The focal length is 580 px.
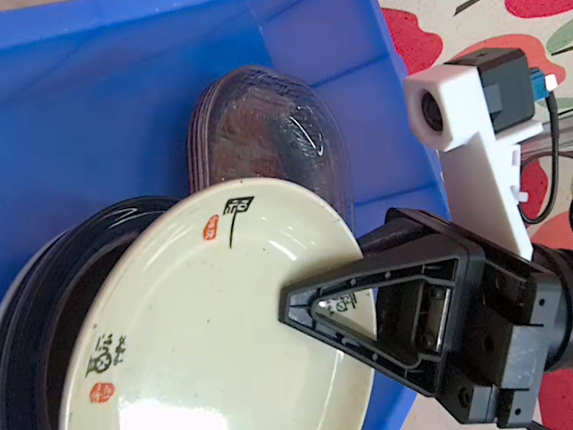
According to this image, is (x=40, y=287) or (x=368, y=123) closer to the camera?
(x=40, y=287)

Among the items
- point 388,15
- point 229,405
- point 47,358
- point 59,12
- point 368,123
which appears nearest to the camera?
point 59,12

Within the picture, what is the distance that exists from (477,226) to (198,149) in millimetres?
155

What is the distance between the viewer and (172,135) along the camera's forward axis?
355 millimetres

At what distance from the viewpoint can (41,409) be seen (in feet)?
0.711

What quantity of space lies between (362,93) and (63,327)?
0.279 m

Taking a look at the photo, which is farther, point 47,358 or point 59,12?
point 47,358

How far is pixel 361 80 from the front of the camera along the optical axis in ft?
1.401

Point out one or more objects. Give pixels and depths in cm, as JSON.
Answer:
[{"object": "cream plate", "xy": [203, 404], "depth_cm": 24.5}]

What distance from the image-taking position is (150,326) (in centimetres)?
21.9

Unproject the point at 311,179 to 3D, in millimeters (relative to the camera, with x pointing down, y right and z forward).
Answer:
(-26, 15, 417)

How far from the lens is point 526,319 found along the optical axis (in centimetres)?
24.9

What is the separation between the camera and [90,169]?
0.994ft

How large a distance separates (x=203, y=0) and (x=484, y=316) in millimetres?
181

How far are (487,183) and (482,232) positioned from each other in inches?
1.05

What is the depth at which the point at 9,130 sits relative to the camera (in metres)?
0.269

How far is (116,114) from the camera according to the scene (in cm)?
32.4

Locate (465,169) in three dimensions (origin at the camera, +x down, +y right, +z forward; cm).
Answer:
(-2.1, 8.0, 27.1)
